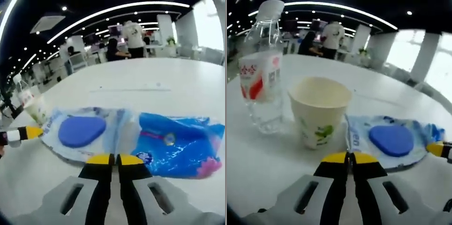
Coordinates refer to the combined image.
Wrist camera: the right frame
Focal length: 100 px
Query: please estimate depth for the round white table at column 392, row 93
[inches]
Result: 16.4 inches
Query: Give the depth of the paper cup at column 319, row 117 relative to the camera. [inches]
Result: 3.4 inches
Query: Which is closest to the camera between the pale wipes pack at column 387, row 143 and the surface at column 334, row 118?
Result: the surface at column 334, row 118
Query: How far into the scene is the surface at column 406, row 154, counting from the camera (inches)?
Result: 5.3 inches
